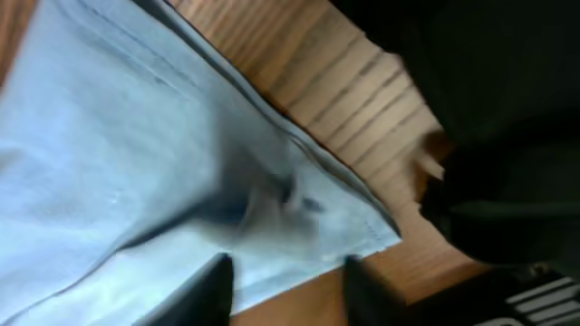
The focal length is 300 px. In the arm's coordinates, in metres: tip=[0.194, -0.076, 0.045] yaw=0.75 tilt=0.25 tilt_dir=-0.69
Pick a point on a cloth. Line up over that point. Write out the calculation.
Cloth: at (161, 175)
Going straight down, the gripper lands at: (284, 167)
Gap right in the image ≈ -0.058 m
Gap up in the image ≈ -0.005 m
Image right, in the arm's axes = (cos(yaw), sin(yaw)) = (cos(0.75), sin(0.75)) = (0.732, 0.682)
Image up, in the arm's axes = (-sin(yaw), cos(yaw)) = (-0.682, 0.732)
Move = gap right × image right + gap up × image up = -0.058 × (0.732, 0.682) + (-0.005) × (-0.682, 0.732) = (-0.039, -0.043) m
Goal = tip + move = (0.194, -0.076) + (-0.039, -0.043) = (0.155, -0.119) m
Length of the move = √((-0.039)² + (-0.043)²) = 0.058 m
Lined up to begin with (within 0.02 m)? 0.058 ≥ 0.02, so no
